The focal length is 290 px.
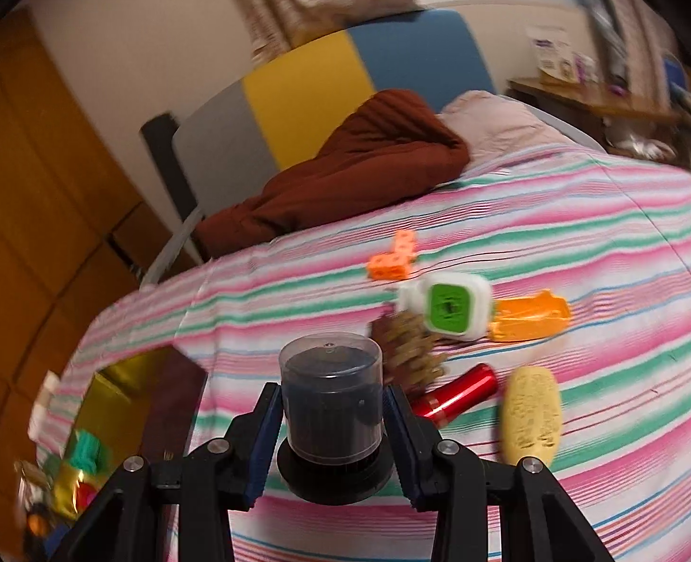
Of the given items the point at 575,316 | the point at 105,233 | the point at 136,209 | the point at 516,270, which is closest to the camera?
the point at 575,316

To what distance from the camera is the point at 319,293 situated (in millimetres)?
323

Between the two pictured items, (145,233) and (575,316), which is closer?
(575,316)

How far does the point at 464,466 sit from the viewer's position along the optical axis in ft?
0.207

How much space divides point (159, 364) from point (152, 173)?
133.1 centimetres

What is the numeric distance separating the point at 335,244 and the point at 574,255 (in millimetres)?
288

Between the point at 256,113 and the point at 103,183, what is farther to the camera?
the point at 103,183

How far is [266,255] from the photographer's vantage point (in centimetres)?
43.7

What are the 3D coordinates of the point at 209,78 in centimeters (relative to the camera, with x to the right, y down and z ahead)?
(-53.8, -85.8, 89.9)

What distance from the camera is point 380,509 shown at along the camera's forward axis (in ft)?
0.468

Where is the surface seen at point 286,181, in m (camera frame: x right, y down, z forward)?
(-0.107, -0.188, 0.515)

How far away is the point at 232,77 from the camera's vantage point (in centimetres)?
90.9

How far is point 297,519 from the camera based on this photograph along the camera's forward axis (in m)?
0.150

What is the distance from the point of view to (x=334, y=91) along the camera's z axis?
748 millimetres

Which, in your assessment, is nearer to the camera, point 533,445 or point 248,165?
point 533,445

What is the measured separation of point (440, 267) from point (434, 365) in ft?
0.436

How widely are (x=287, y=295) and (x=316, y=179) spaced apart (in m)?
0.199

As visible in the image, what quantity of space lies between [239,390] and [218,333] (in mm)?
100

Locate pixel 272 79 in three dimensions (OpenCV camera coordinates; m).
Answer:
(-0.219, -0.653, 0.753)

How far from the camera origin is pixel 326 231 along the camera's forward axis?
1.337ft

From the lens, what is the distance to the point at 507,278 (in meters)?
0.243

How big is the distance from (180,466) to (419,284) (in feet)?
0.658

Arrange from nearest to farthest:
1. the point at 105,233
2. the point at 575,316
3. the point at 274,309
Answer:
the point at 575,316
the point at 274,309
the point at 105,233
